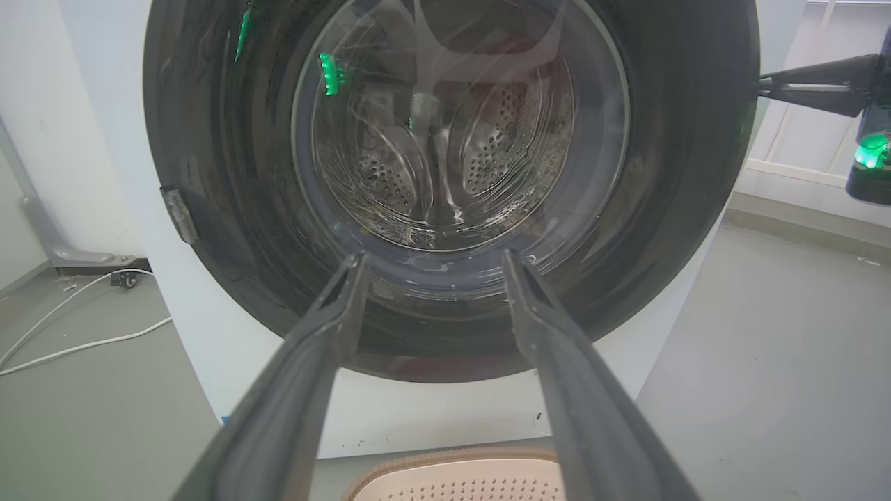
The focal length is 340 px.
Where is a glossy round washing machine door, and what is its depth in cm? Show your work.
Location: (230, 208)
Endpoints: (162, 191), (730, 191)
Span in the image = 730 - 162 = 568 px
True span ≈ 49.8 cm
Distance = focal length * true span / span in the image = 340 * 49.8 / 568 = 29.8 cm
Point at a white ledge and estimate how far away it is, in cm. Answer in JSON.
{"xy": [786, 172], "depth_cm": 145.3}
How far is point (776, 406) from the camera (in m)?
0.65
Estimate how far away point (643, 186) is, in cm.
32.7
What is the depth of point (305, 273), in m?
0.33
